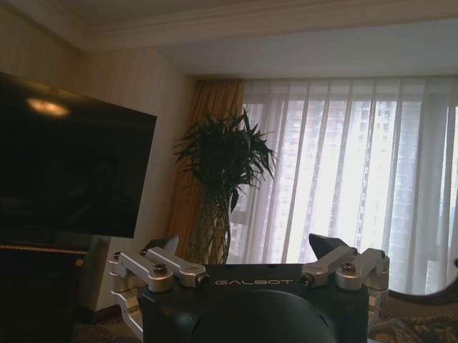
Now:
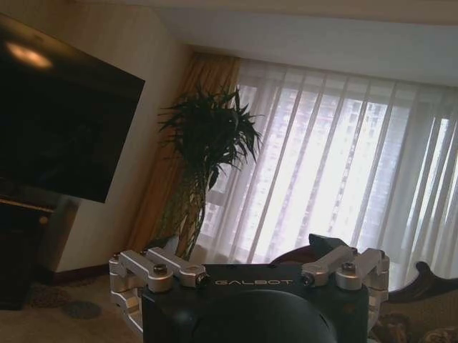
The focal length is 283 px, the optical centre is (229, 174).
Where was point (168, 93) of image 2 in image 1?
[179, 123]
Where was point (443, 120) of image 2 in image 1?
[456, 107]
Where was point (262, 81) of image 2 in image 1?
[267, 97]
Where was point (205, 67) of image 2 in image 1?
[210, 93]
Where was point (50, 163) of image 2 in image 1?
[79, 207]
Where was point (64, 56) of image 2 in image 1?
[80, 107]
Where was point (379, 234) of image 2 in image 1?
[411, 230]
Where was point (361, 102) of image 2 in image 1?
[369, 101]
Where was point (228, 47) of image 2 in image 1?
[230, 71]
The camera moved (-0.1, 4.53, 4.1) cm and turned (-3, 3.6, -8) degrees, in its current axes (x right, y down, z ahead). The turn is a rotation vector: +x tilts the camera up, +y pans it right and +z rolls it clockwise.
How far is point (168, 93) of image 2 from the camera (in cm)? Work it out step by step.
In image 1: (179, 123)
Lens distortion: small
Corrected for the turn = (179, 123) rotated by (3, -3.6, 8) degrees = (169, 99)
Shift in y = 99 − 93 = 6 px, too small to triangulate
Estimated depth ≈ 268.2 cm
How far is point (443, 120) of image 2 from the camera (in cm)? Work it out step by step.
In image 1: (456, 107)
Lens distortion: small
Corrected for the turn = (456, 107) rotated by (3, -3.6, 8) degrees = (438, 125)
Shift in x = 438 − 443 = -5 px, too small to triangulate
Estimated depth ≈ 223.5 cm
